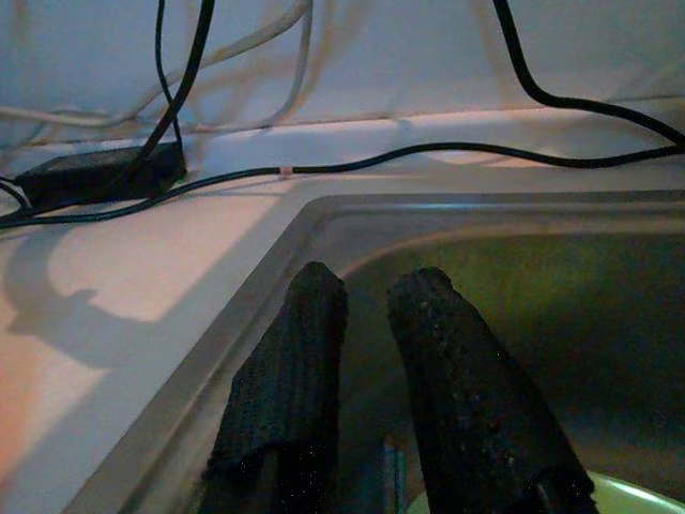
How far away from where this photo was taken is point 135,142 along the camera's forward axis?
15.46 inches

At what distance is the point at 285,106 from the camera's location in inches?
13.81

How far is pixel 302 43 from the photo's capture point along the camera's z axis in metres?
0.314

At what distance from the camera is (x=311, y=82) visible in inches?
13.11

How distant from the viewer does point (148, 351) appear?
0.632 ft

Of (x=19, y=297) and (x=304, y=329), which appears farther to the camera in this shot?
(x=19, y=297)

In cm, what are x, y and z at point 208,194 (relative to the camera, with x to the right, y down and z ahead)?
(-10.8, -4.9, 35.3)

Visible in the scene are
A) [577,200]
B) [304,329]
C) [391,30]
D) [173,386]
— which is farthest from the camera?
[391,30]

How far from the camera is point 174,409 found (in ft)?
0.510

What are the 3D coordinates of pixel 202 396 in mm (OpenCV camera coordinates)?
(-51, 53, 159)

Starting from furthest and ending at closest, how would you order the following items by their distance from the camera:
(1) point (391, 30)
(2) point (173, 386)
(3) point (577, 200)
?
(1) point (391, 30), (3) point (577, 200), (2) point (173, 386)

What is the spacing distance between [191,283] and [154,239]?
76 millimetres

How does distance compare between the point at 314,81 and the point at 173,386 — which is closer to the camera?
the point at 173,386

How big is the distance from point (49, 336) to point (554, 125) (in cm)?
33.3

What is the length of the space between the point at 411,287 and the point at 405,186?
8.82 inches

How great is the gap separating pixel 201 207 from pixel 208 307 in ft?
0.448

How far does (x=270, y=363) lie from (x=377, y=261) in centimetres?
17.3

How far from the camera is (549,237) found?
0.241 meters

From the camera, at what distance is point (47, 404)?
0.173 m

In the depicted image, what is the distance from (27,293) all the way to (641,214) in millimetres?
360

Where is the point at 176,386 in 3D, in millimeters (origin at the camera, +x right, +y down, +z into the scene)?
(-63, 51, 166)

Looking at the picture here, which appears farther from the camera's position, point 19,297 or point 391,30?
point 391,30

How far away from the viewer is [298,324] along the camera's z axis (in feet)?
0.251
